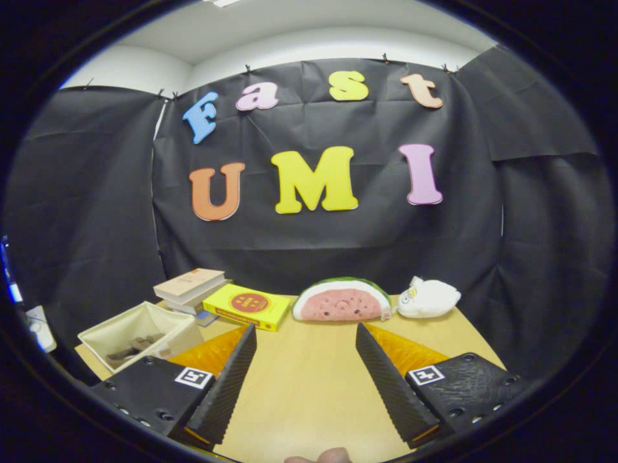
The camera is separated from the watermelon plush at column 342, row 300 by 57.5 cm.
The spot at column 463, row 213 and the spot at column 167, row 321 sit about 116.8 cm from each other.
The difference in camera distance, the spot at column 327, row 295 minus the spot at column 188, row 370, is 52.7 cm.
